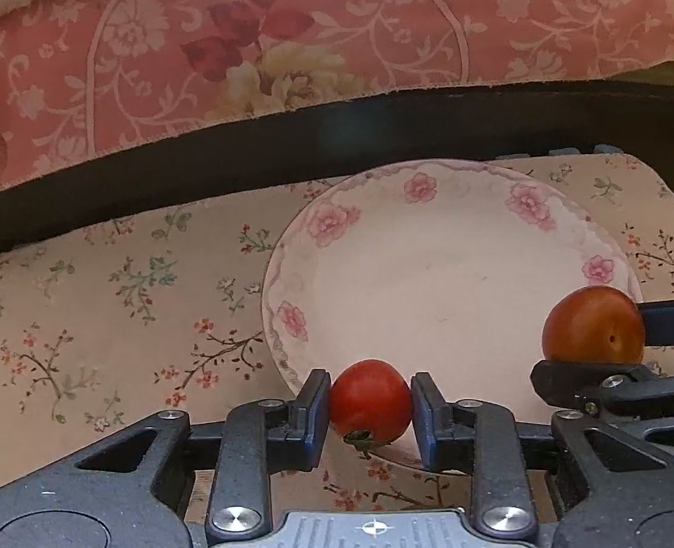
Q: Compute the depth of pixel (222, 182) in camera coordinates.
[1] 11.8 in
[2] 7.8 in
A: 1
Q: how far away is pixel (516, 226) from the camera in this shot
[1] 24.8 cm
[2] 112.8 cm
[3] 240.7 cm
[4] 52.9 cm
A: 1
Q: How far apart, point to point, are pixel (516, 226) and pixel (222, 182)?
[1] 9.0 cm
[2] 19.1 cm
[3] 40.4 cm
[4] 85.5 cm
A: 2
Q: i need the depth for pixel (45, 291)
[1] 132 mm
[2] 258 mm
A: 2
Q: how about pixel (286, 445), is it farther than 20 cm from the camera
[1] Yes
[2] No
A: 2
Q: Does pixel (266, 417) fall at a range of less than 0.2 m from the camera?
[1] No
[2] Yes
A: 2
